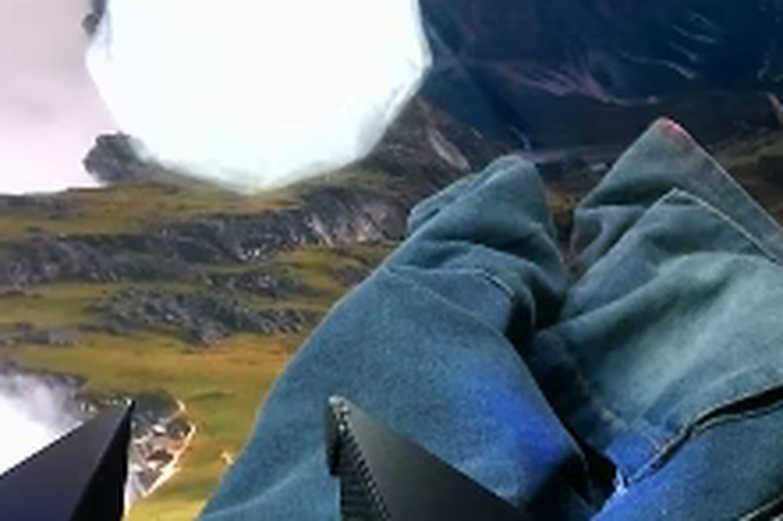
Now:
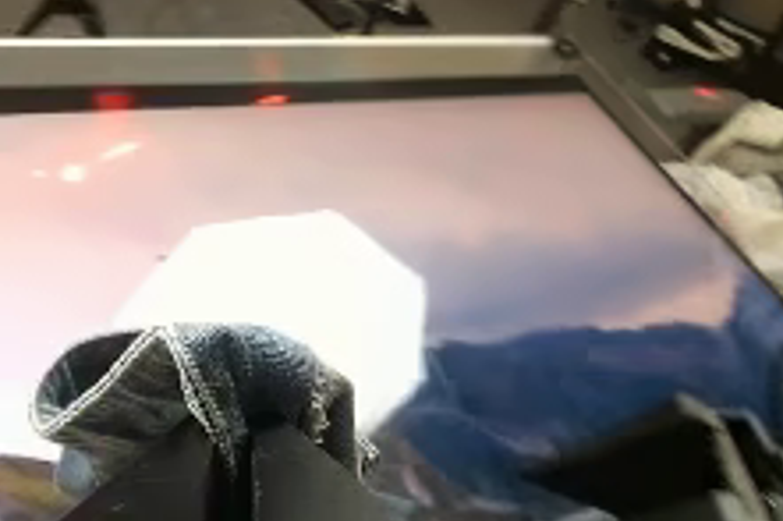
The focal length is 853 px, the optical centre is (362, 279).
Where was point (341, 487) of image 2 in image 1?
on the gripper
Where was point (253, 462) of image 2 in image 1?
on the gripper
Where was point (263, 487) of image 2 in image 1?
on the gripper
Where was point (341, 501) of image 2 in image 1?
on the gripper
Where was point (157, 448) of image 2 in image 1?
on the gripper
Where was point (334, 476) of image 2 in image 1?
on the gripper
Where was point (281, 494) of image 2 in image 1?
on the gripper
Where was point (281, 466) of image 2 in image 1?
on the gripper
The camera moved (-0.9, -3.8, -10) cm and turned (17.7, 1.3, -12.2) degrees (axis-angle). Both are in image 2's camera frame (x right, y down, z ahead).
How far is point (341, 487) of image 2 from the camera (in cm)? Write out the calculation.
Match in image 1: it moves with the camera, so can't triangulate
Depth ≈ 11.9 cm
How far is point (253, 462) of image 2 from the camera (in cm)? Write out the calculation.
Match in image 1: it moves with the camera, so can't triangulate
Depth ≈ 13.2 cm
